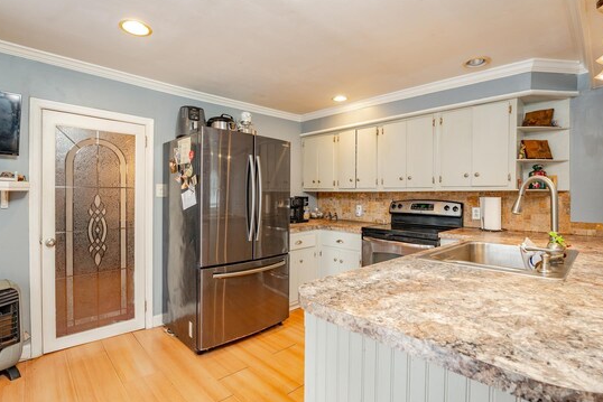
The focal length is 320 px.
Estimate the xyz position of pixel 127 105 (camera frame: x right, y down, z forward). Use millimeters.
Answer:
(-1536, -840, 2770)

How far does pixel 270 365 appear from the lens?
2.37 m

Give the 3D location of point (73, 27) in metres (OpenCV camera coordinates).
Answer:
(-1.43, -1.09, 1.95)

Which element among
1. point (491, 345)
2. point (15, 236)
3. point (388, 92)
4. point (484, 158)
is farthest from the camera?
point (388, 92)

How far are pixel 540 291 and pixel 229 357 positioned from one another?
2154 mm

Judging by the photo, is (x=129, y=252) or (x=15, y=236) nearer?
(x=15, y=236)

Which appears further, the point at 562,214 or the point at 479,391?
the point at 562,214

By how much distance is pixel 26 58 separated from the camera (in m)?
2.27

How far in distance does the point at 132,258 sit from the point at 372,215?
8.53ft

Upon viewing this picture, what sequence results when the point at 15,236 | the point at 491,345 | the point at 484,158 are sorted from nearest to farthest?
the point at 491,345
the point at 15,236
the point at 484,158

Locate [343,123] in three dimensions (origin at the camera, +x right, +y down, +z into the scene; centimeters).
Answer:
(49, -91, 374)

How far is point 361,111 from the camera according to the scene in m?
3.56

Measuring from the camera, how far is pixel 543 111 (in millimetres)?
2651

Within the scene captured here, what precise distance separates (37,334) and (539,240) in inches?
147

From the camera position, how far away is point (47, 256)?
2414 millimetres

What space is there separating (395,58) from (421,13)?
601 millimetres

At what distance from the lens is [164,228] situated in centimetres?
298

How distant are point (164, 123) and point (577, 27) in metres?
3.11

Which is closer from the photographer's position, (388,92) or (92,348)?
(92,348)

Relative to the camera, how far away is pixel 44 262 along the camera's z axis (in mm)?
2401

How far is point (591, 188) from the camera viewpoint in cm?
253

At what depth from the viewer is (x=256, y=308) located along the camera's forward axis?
2.81 metres

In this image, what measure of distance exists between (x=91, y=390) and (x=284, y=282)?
1.62 metres
